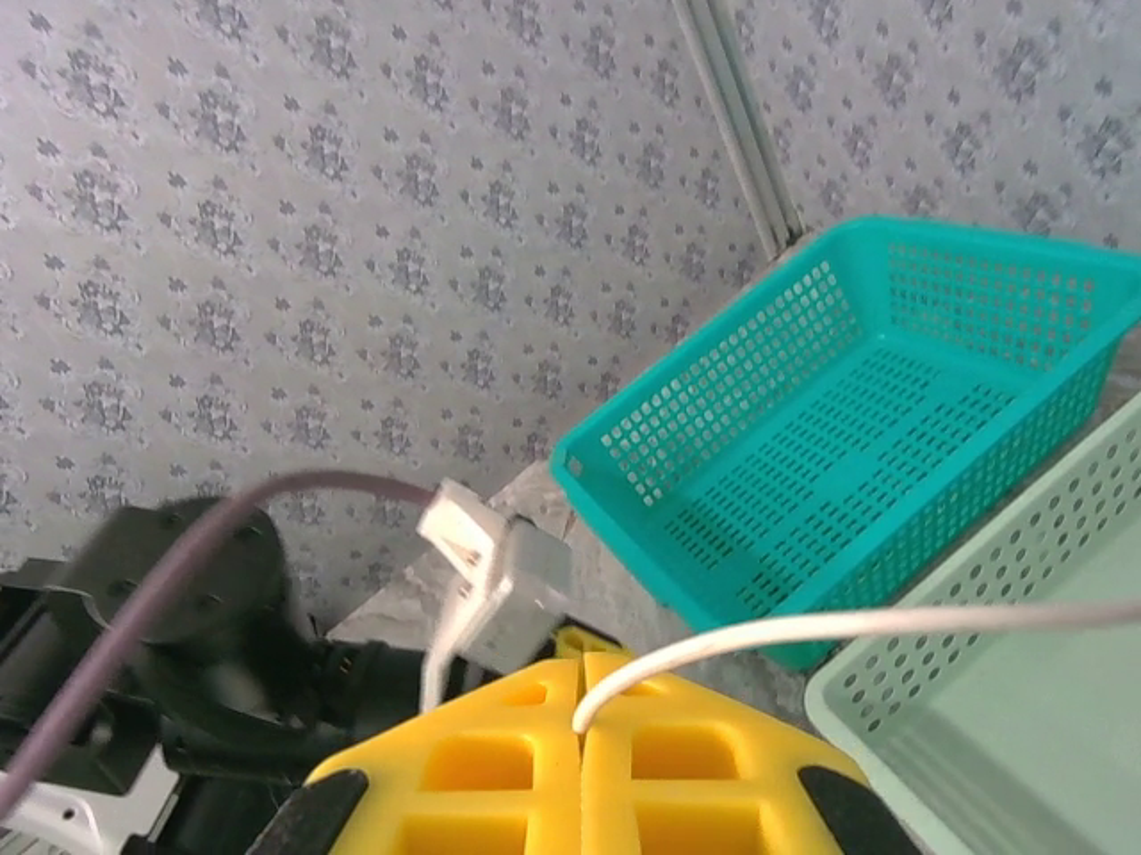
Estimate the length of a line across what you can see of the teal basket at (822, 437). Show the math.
Physical size ~ 35.3 cm
Edges: (643, 584), (1072, 244)
Size in the image = sqrt((1072 - 643)**2 + (584 - 244)**2) = 547 px
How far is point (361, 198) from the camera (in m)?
0.65
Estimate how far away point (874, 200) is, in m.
0.74
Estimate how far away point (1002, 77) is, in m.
0.54
